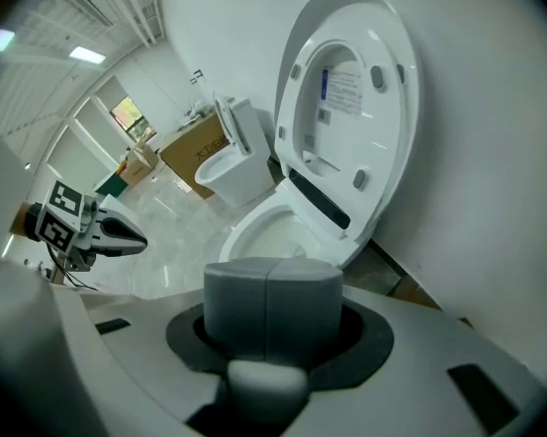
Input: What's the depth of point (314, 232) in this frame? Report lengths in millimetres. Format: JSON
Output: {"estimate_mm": 500}
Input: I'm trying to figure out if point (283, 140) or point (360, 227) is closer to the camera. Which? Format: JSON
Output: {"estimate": "point (360, 227)"}
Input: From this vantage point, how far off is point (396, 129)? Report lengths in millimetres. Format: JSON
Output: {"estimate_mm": 161}
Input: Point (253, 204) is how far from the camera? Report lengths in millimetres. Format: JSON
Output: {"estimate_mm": 1243}
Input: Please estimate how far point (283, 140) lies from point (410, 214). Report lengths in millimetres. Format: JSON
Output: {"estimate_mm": 504}
